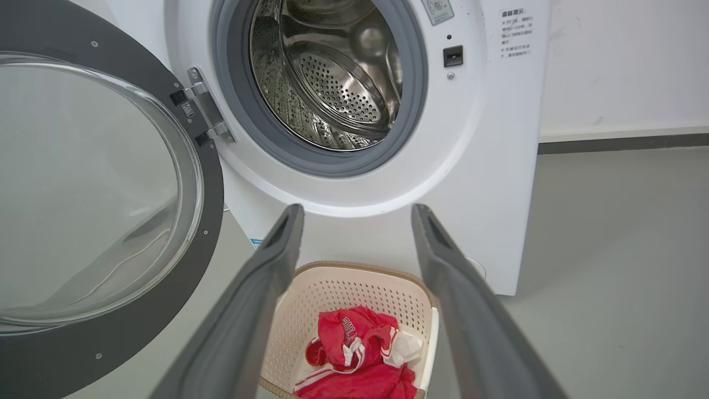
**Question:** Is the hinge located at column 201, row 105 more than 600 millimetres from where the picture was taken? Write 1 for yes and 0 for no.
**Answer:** 0

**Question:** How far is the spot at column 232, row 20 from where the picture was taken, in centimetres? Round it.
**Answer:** approx. 40 centimetres

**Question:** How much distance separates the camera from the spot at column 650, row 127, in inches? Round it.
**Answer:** approx. 31 inches

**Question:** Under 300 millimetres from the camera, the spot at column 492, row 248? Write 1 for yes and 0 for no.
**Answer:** 0

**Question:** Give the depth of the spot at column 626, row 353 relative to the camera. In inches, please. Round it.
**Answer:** approx. 17 inches

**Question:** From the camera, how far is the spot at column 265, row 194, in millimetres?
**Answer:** approx. 577 millimetres

